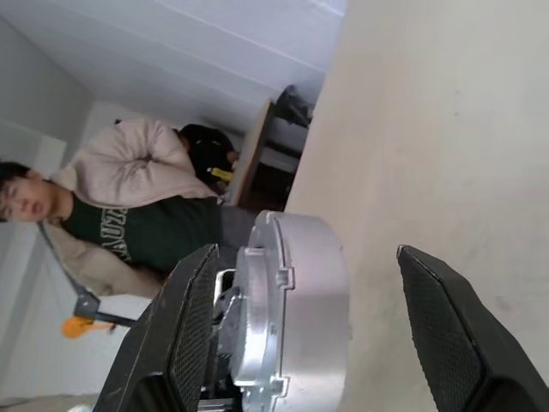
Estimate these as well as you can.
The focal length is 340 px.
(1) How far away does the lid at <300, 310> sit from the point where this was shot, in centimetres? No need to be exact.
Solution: 11 centimetres
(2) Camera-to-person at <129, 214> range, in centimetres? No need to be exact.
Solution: 110 centimetres
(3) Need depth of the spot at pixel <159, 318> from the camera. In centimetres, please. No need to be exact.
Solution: 7 centimetres
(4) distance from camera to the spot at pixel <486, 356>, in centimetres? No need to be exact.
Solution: 6 centimetres
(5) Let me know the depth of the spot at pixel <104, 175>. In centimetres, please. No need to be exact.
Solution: 108 centimetres
